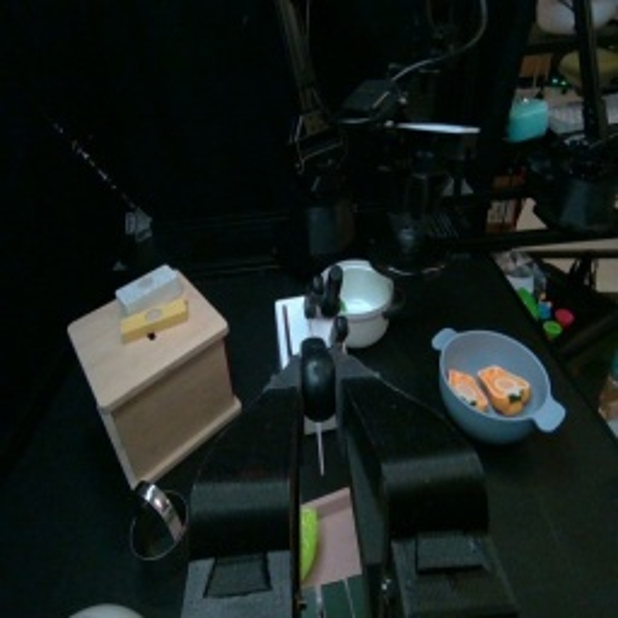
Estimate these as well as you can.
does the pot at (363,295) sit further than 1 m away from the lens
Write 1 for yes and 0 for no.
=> 0
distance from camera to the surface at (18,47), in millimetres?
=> Around 624 mm.
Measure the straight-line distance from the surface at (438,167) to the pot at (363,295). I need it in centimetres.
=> Just about 21.3 cm.
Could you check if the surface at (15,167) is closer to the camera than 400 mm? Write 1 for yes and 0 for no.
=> 0
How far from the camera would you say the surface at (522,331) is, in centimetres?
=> That's 60.4 cm.
